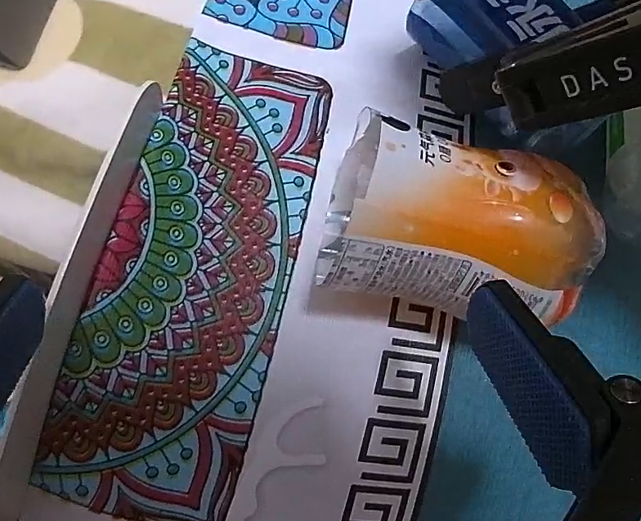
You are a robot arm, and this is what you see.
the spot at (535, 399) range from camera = 9.0 cm
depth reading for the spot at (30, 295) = 9.6 cm
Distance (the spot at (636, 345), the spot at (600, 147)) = 9.6 cm
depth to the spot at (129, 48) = 39.7 cm
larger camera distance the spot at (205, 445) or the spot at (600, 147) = the spot at (600, 147)
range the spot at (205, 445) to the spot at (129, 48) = 37.1 cm
